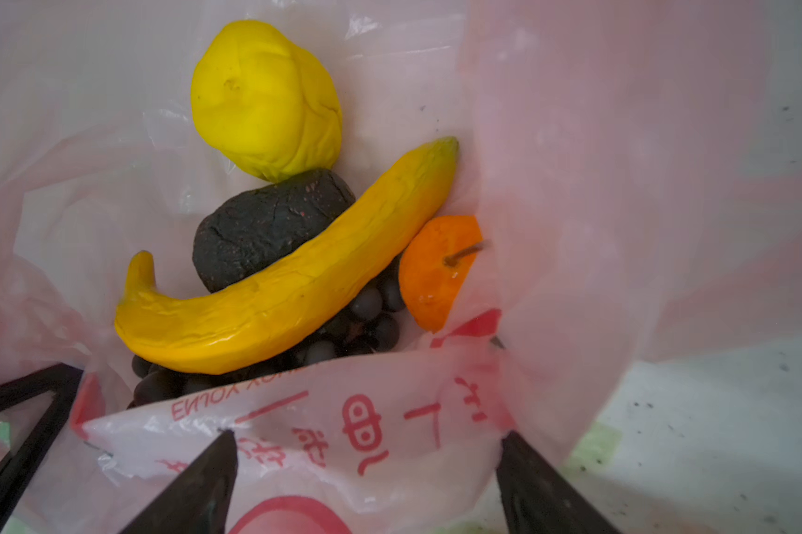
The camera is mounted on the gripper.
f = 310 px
Input: On which side should I place a label so it stays clear of the banana at x=212, y=334, left or right?
[A] right [B] left
Output: A
Input: Which direction, right or left, would you tug the banana at x=212, y=334 to get it farther from the middle of the image?
[A] right [B] left
Output: B
Input: To measure how far the lemon at x=265, y=98 is from the gripper, holding the tape's zero end at the lemon at x=265, y=98, which way would the tape run as seen from the camera, right or left?
[A] right [B] left
Output: A
